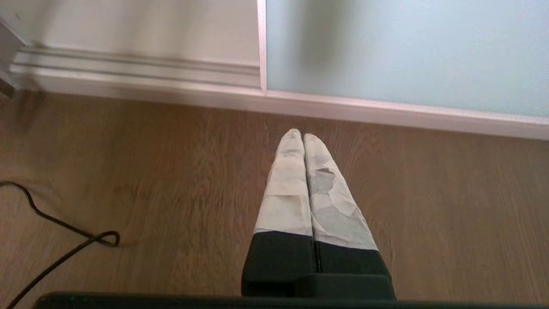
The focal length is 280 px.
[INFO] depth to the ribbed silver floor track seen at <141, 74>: 0.732 meters
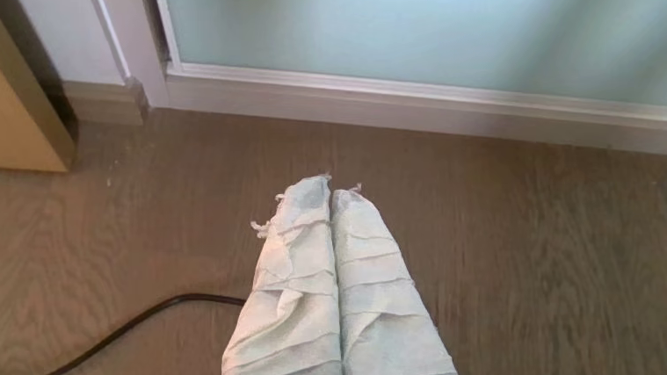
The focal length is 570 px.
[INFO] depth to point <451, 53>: 0.726 meters
